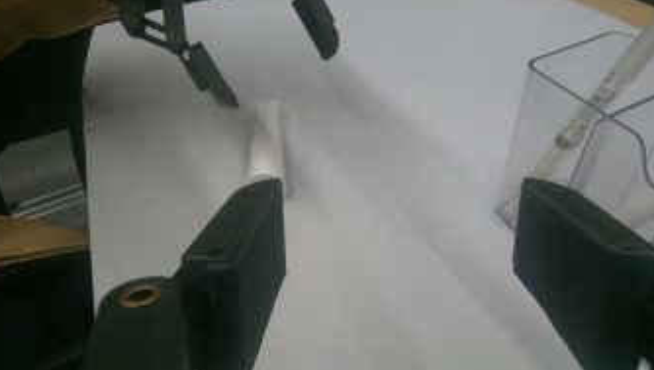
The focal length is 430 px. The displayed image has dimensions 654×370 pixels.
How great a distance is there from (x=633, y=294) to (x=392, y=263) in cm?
17.9

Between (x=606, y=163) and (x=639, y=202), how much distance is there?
19mm

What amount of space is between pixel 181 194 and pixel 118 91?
16.2 centimetres

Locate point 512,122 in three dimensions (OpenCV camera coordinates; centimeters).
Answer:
(14.2, -4.8, 31.6)

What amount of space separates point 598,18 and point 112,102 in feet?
1.574

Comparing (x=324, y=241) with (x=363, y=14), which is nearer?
(x=324, y=241)

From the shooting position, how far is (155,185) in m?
0.303

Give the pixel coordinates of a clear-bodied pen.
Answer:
[625, 55]

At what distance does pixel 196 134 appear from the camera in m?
0.341

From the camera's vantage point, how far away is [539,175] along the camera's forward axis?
20.5 centimetres

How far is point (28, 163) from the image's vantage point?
1364mm

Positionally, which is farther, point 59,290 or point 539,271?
point 59,290

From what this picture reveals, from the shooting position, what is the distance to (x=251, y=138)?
0.332 metres

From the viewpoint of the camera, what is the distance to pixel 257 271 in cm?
8.0

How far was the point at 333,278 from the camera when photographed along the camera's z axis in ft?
0.776

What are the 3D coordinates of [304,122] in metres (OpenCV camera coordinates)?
(-0.017, -0.050, 0.339)

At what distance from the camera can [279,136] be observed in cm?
30.4

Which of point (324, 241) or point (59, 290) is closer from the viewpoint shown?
point (324, 241)
